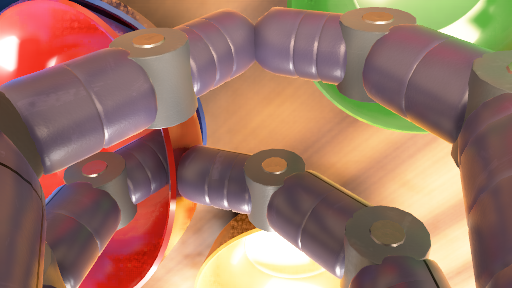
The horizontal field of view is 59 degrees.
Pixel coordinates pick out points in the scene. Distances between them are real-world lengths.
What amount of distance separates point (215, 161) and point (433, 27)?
12.5cm

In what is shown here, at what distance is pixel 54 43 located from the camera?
196 millimetres

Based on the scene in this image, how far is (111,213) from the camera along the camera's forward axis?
0.441ft

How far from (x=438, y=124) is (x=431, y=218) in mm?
206

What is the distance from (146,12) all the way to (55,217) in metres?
0.12

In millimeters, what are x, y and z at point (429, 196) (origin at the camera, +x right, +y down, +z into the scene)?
(105, 32, 271)

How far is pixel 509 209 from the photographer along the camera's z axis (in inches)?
2.33

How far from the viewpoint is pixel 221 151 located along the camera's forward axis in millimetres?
148

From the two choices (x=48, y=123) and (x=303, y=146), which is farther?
(x=303, y=146)

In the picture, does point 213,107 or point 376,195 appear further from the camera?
point 376,195

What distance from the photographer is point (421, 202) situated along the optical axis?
0.27m

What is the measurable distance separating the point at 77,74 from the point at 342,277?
0.08 meters

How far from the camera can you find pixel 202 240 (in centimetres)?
29.2

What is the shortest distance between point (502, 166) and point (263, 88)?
16.8 centimetres

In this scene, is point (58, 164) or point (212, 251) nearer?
point (58, 164)

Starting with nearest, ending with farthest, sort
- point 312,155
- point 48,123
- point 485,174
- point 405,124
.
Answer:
point 485,174 → point 48,123 → point 405,124 → point 312,155

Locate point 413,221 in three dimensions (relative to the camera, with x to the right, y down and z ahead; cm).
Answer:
(4.0, 2.0, 11.5)

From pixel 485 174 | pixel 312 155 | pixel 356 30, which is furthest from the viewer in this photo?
pixel 312 155

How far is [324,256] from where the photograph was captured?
4.67 inches

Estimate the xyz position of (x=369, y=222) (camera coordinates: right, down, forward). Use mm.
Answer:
(29, 20, 115)

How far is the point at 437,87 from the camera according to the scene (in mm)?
93

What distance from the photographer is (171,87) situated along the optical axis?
10.8cm

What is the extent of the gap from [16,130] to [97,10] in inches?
4.80
